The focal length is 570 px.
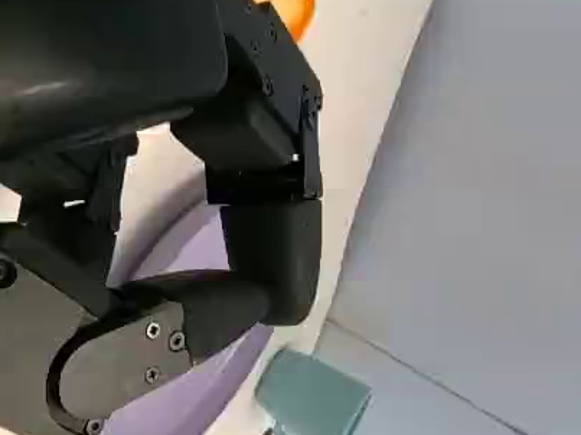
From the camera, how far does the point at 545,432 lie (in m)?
0.586

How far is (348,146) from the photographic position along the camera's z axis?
0.508 metres

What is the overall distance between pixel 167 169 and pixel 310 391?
1.142ft

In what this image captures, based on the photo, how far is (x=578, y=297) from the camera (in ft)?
1.775

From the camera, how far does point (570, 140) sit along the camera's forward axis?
20.26 inches

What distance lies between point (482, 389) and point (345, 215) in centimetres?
23.5

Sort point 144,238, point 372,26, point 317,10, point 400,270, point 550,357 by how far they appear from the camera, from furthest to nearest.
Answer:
point 400,270
point 550,357
point 372,26
point 317,10
point 144,238

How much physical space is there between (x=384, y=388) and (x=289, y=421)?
16.6cm

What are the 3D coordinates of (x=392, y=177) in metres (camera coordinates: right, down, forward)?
(0.106, -0.041, 0.610)

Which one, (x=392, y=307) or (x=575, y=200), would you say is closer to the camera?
(x=575, y=200)

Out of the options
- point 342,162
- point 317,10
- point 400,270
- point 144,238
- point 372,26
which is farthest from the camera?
point 400,270

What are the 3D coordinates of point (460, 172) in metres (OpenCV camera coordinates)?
(0.164, -0.044, 0.571)

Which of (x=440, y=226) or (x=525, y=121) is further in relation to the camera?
(x=440, y=226)

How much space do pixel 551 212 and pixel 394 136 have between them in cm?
16.4

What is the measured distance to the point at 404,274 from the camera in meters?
0.630

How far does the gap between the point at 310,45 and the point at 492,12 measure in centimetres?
24.9

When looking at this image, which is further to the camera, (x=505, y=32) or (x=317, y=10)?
(x=505, y=32)

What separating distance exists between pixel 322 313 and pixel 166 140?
1.487 feet

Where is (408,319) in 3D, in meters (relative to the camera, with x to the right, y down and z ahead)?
(0.129, 0.113, 0.640)

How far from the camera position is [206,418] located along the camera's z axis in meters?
0.399

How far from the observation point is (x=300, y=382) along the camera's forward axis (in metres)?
0.557

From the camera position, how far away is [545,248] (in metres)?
0.546

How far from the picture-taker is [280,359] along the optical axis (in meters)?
0.576
